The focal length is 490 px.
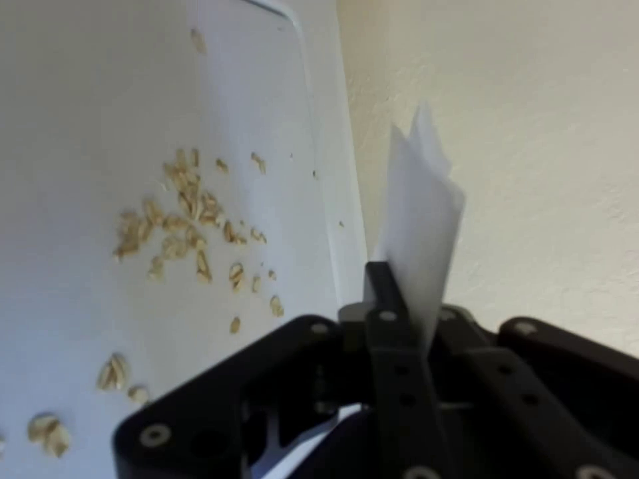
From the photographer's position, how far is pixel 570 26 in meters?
0.392

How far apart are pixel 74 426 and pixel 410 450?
10.3cm

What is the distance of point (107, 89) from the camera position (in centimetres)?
15.4

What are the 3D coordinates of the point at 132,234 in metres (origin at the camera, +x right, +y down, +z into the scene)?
(-0.062, -0.002, 0.159)

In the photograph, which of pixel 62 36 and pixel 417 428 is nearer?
pixel 417 428

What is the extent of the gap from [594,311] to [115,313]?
426mm

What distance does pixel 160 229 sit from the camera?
0.172 metres

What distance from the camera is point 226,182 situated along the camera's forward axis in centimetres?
21.7

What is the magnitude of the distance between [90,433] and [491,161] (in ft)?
1.300

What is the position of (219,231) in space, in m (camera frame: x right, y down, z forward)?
(-0.043, -0.004, 0.209)

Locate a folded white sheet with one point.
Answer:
[423,206]

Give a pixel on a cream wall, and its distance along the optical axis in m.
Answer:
(572,173), 0.422 m

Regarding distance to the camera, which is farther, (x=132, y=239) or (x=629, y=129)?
(x=629, y=129)

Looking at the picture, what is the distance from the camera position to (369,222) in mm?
460

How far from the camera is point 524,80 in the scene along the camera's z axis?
1.367 feet

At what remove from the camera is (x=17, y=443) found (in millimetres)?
117

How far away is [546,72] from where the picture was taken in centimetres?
40.9

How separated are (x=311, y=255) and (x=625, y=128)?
283mm
